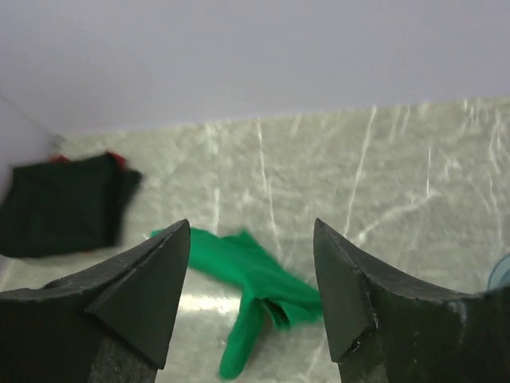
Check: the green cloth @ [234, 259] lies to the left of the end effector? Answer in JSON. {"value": true}
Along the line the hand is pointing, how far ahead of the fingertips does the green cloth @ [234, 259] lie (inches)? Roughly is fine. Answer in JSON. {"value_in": 6}
